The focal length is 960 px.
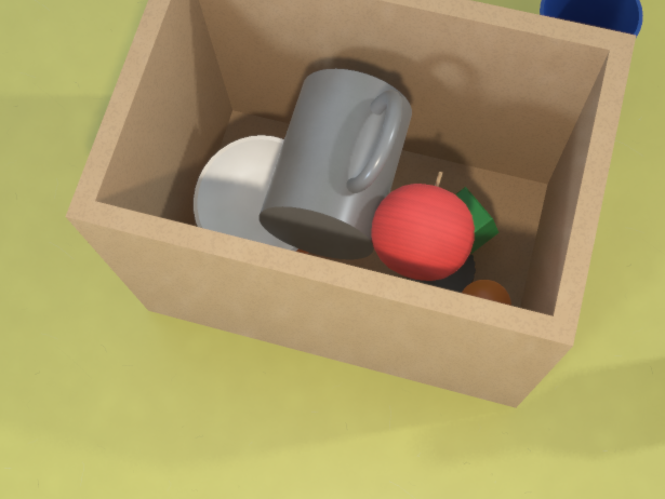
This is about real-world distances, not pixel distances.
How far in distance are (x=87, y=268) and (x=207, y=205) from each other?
13.9cm

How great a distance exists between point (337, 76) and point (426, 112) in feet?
0.38

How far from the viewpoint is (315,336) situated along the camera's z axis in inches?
27.09

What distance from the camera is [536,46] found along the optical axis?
1.970 feet

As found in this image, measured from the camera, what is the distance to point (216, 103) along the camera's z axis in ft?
2.52

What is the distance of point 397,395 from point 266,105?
26.0cm

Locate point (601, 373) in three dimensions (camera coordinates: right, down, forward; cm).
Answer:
(20.8, 9.6, 74.1)

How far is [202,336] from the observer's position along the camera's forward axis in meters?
0.76

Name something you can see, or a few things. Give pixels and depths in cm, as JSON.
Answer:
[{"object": "mug", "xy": [333, 161], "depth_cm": 61.0}]

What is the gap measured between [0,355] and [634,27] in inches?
22.29

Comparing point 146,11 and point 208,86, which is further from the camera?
point 208,86

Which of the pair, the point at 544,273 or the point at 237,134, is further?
the point at 237,134

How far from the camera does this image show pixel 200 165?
765 mm

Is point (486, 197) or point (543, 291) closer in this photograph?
point (543, 291)

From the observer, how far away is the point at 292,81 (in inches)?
29.05

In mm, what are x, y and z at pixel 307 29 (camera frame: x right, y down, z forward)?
(-17, -151, 657)

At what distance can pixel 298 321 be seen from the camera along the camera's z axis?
2.151 ft

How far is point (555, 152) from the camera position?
731 millimetres
